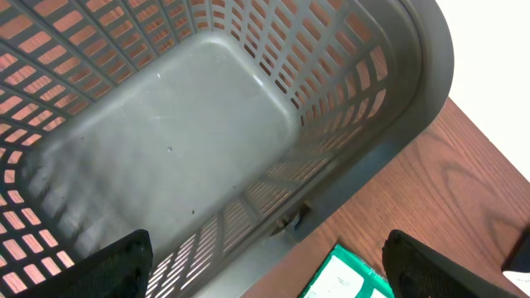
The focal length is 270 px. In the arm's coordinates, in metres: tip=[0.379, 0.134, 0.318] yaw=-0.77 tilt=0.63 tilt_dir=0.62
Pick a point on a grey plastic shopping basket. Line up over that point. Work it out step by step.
Grey plastic shopping basket: at (192, 108)
Where the gripper would land: (238, 205)
Offset right in the image ≈ -0.075 m
Offset up in the image ≈ 0.148 m
Image right, in the arm's axes = (cos(yaw), sin(yaw)) = (cos(-0.77), sin(-0.77)) = (0.718, -0.696)
Image up, in the arm's axes = (-sin(yaw), cos(yaw)) = (0.696, 0.718)
Move = offset right × image right + offset up × image up = -0.075 × (0.718, -0.696) + 0.148 × (0.696, 0.718) = (0.049, 0.158) m
Goal = tip + move = (0.379, 0.134) + (0.049, 0.158) = (0.428, 0.292) m
Length of the move = √(0.049² + 0.158²) = 0.165 m
Lined up before moving (within 0.02 m)? 0.165 ≥ 0.02, so no
